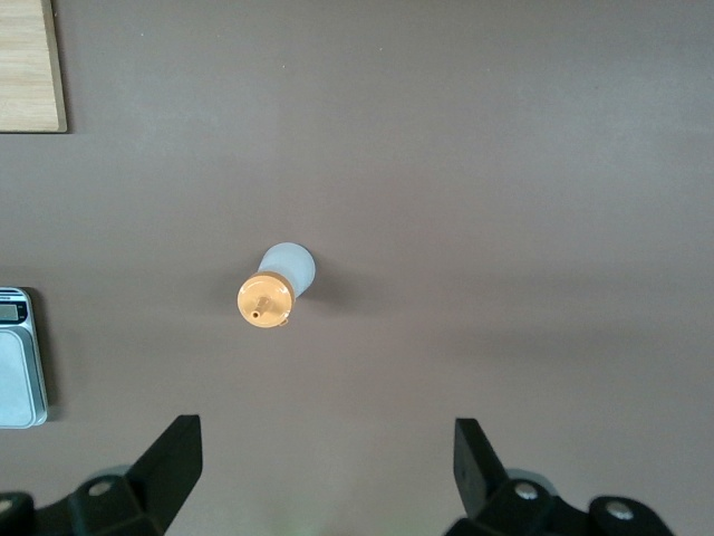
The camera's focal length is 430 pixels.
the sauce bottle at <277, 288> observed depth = 0.41 metres
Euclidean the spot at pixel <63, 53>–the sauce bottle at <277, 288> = 0.42 metres
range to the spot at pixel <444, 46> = 0.51 metres
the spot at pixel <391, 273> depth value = 0.57 metres
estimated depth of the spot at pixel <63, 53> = 0.52 metres
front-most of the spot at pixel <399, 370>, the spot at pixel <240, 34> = The spot at pixel <240, 34>
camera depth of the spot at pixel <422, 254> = 0.56 metres
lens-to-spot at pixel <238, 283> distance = 0.58 metres
